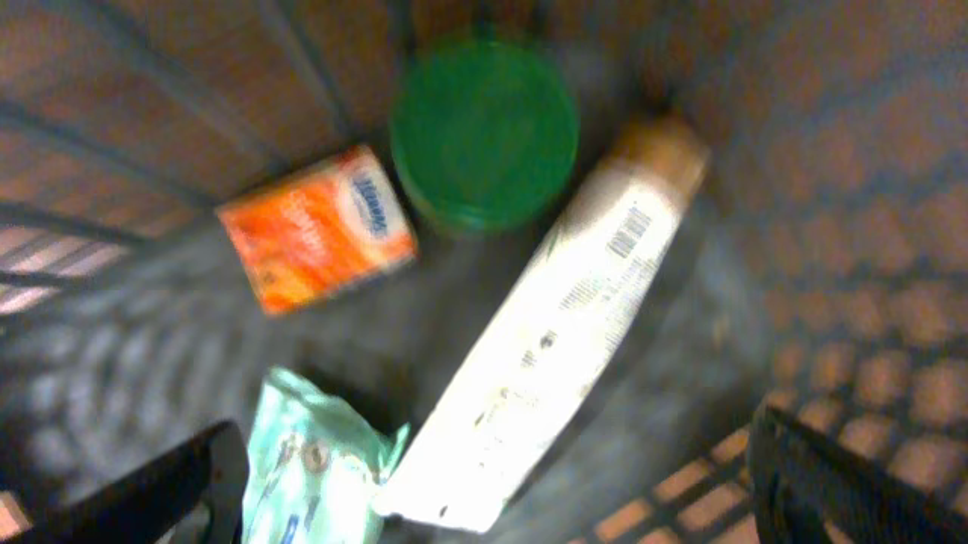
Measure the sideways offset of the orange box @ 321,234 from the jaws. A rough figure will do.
7 cm to the left
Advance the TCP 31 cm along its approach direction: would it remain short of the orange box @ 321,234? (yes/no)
No
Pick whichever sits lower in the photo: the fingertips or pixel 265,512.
Pixel 265,512
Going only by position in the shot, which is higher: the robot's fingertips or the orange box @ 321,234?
The orange box @ 321,234
